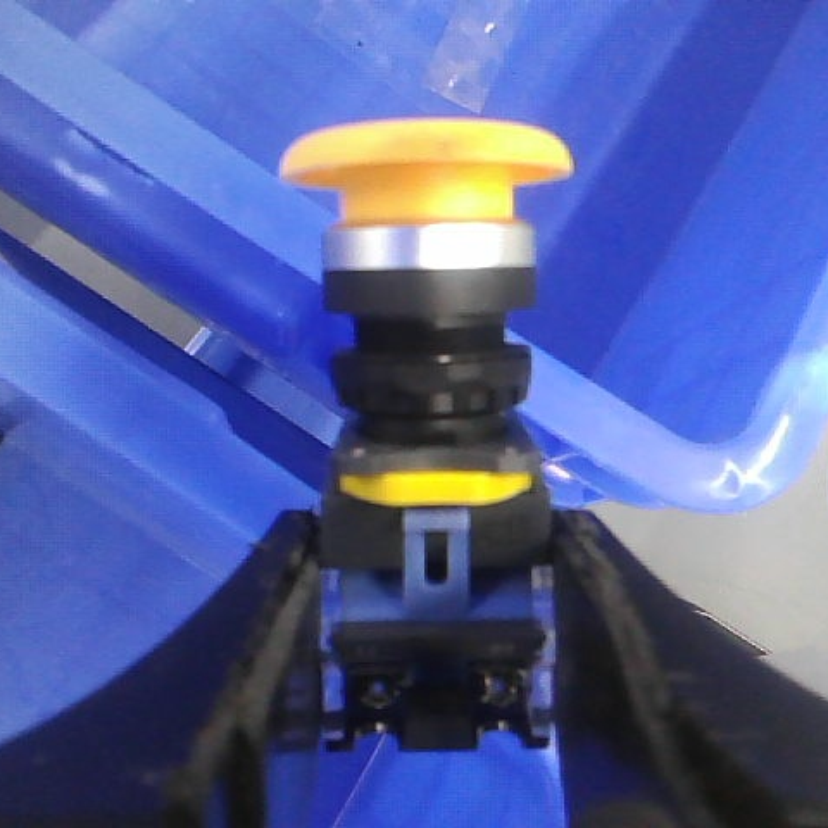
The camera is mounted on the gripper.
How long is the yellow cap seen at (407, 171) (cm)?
Probably 3.7 cm.
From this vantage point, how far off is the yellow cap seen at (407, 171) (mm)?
Somewhere near 103 mm.
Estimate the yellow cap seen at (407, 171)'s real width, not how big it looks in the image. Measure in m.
0.012 m
